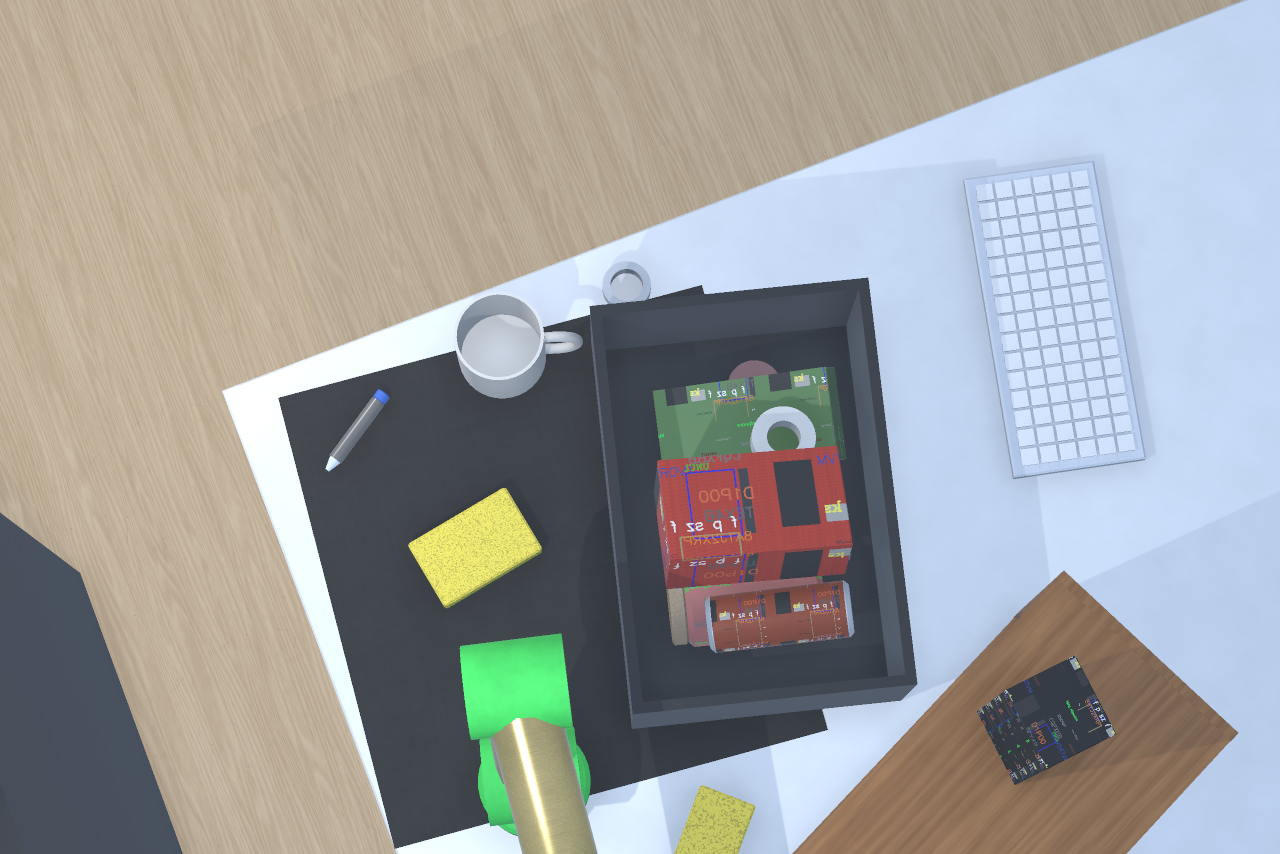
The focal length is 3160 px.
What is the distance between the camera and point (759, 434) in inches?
116.74

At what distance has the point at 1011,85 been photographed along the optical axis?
3.87 metres

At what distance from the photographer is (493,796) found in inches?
113.32

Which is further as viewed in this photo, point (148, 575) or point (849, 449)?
point (148, 575)

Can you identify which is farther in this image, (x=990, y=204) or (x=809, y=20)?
(x=809, y=20)

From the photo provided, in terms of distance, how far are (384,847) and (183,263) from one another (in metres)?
0.75

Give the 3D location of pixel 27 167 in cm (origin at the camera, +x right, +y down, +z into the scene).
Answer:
(-74.6, -31.6, 384.7)

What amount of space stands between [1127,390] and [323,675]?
44.51 inches

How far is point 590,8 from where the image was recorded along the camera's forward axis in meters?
3.89

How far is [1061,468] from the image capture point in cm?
306.0

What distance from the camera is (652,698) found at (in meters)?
3.03

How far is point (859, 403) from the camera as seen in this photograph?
3.04m

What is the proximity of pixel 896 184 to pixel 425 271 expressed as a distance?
874 millimetres

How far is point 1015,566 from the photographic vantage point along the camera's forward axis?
305.8 cm

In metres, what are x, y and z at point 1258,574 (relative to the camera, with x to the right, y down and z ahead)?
(0.599, 0.143, 3.058)

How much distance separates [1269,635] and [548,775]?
783 mm

